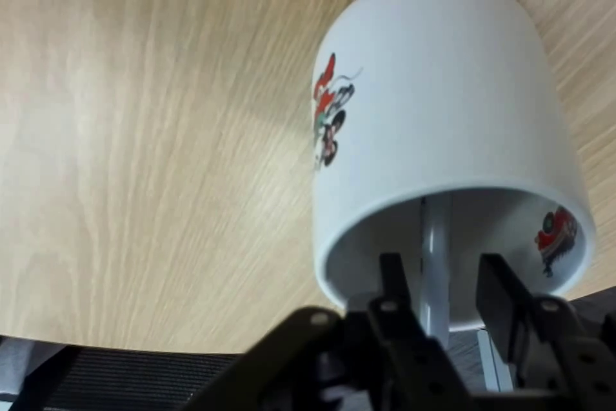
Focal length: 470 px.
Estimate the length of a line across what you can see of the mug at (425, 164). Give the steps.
True size ~ 8.0 cm
Edges: (315, 165), (578, 164)
Apparent size = sqrt((578 - 315)**2 + (165 - 164)**2) = 263 px
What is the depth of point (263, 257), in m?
0.321
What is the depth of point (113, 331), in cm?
40.6
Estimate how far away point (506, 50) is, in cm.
14.9
